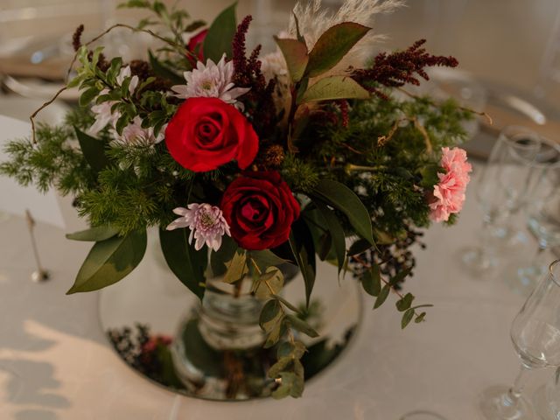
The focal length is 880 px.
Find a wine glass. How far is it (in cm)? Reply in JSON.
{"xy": [502, 191], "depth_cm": 107.7}
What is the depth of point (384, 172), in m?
0.82
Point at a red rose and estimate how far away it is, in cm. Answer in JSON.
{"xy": [210, 136], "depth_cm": 71.7}
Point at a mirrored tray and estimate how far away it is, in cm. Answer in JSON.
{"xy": [170, 305], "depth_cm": 103.9}
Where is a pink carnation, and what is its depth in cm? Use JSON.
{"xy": [450, 185], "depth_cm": 77.6}
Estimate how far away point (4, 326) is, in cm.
97.4
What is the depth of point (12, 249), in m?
1.08
